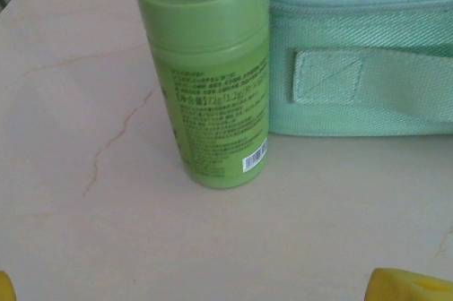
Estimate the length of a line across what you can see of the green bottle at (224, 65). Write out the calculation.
Physical span ≈ 4.6 cm
Opposite edges: (155, 65), (268, 65)
Span in the image = 268 - 155 = 113 px
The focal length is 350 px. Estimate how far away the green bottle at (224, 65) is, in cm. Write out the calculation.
Distance = focal length · physical span / span in the image = 350 · 4.6 / 113 = 14.2 cm
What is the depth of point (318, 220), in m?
0.17
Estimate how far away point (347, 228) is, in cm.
16.6
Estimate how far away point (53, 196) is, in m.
0.21
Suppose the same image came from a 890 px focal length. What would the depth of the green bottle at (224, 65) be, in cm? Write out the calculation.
Distance = focal length · physical span / span in the image = 890 · 4.6 / 113 = 36.2 cm
